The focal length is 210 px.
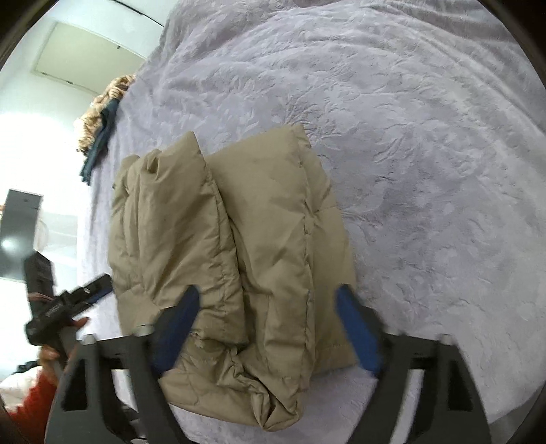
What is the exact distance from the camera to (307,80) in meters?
0.22

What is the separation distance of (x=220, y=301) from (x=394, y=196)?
16.3 centimetres

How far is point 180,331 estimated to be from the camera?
76mm

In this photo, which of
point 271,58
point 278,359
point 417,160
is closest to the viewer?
point 278,359

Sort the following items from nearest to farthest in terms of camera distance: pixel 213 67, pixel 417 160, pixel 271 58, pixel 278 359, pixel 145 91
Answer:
pixel 278 359, pixel 417 160, pixel 271 58, pixel 213 67, pixel 145 91

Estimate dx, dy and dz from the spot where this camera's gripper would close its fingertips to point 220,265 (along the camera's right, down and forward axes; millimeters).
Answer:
(-33, -14, 11)

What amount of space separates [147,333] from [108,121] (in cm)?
97.5

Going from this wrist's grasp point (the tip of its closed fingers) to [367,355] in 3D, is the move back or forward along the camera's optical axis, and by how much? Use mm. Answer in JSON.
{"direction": "back", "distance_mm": 66}

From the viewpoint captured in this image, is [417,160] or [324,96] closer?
[417,160]

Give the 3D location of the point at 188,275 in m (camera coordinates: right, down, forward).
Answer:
(-0.056, 0.030, 0.140)

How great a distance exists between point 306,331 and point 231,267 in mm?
67

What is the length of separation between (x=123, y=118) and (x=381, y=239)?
0.94m

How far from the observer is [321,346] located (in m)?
0.15

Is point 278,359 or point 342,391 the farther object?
point 342,391

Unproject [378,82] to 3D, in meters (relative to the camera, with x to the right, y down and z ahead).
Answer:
(0.128, -0.174, 0.171)

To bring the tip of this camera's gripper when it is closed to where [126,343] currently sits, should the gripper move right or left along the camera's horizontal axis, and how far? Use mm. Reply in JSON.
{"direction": "left", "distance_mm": 55}

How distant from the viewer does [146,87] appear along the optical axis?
0.56m

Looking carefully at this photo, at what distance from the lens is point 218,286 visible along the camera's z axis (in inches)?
5.44

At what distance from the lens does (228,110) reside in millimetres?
301

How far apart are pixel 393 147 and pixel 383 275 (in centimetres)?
11.7

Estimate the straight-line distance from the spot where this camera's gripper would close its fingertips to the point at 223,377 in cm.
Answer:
8.5

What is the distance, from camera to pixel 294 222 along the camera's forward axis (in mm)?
128

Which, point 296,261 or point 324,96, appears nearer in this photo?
point 296,261

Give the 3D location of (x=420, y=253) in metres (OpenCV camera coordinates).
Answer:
(0.124, 0.017, 0.138)

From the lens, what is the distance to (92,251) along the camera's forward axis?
0.58 meters

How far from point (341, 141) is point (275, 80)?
0.526ft

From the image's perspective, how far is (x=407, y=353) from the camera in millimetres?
52
